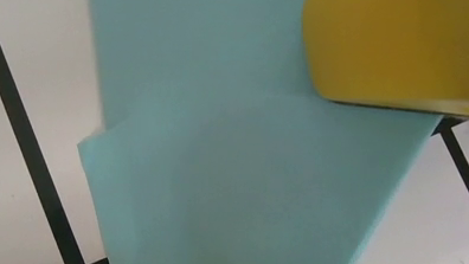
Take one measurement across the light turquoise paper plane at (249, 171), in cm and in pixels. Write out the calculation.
True size ≈ 7.8 cm
Edges: (88, 174), (407, 169)
Apparent size = √((407 - 88)² + (174 - 169)²) = 319 px
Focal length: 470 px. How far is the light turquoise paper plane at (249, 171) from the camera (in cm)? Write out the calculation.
Distance from the camera = focal length · true size / apparent size = 470 · 7.8 / 319 = 11.5 cm
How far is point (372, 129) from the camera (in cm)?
11.9
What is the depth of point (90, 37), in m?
0.112
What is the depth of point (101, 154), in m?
0.107
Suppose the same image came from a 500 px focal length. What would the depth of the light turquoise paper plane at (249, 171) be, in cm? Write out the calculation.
Distance from the camera = focal length · true size / apparent size = 500 · 7.8 / 319 = 12.2 cm
